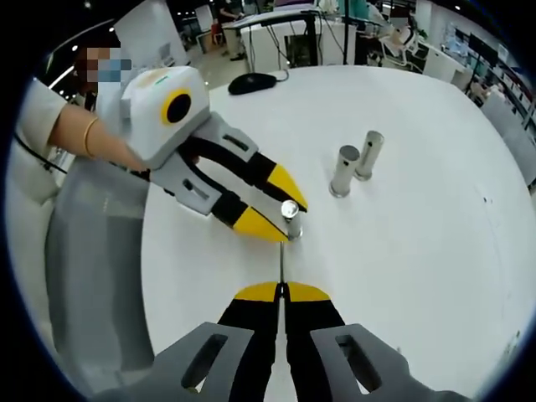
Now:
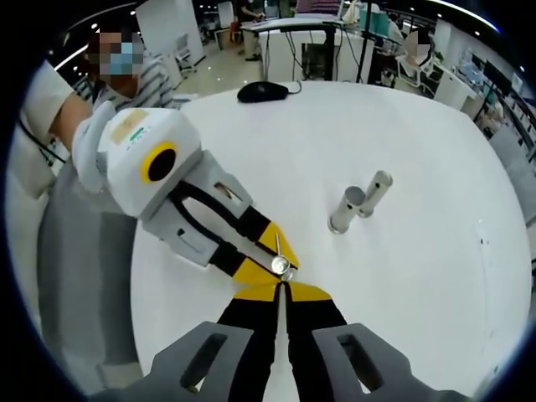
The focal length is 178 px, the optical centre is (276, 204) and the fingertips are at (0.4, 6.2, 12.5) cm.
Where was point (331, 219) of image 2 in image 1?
[331, 184]
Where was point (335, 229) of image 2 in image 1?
[336, 193]
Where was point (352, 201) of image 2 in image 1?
[347, 157]
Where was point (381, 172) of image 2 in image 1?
[372, 132]
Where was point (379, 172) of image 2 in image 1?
[370, 132]
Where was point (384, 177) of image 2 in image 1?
[376, 135]
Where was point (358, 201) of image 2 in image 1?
[353, 157]
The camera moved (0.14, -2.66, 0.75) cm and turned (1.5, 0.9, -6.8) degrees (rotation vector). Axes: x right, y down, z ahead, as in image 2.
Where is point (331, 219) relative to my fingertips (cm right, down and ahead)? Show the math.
In image 1: (331, 184)
Lens distortion: small
With the camera's turn undone = (331, 184) rotated by (-1.5, -0.9, 6.8) degrees = (330, 195)
Parallax in y = 195 - 219 = -24 px
Pixels from centre = 195 - 204 = -9 px
Depth = (focal length * move down - pixels from centre * move ahead) / parallax = (178 * (-2.66) - (-9) * 0.75) / (-24) = (-473.48 - (-6.75)) / (-24) = -466.73 / (-24) = 19.4 cm
Right of the camera = (x - centre x) * depth / focal length = (331 - 276) * 19.4 / 178 = 6.0 cm
Down from the camera = (y - centre y) * depth / focal length = (219 - 204) * 19.4 / 178 = 1.6 cm
From the fingertips = (right, down, depth) - fingertips = (6.0, 1.6, 19.4) - (0.4, 6.2, 12.5) = (5.6, -4.6, 6.9) cm
Between the fingers? no
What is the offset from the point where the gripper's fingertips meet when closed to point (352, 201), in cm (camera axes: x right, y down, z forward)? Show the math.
In image 1: (347, 157)
Lens distortion: too large to triangulate
Depth by eye ≈ 13.7 cm
Right of the camera ≈ 6.2 cm
Down from the camera ≈ -0.3 cm
From the fingertips = (right, down, depth) - fingertips = (6.2, -0.3, 13.7) - (0.4, 6.2, 12.5) = (5.8, -6.5, 1.2) cm
Between the fingers? no
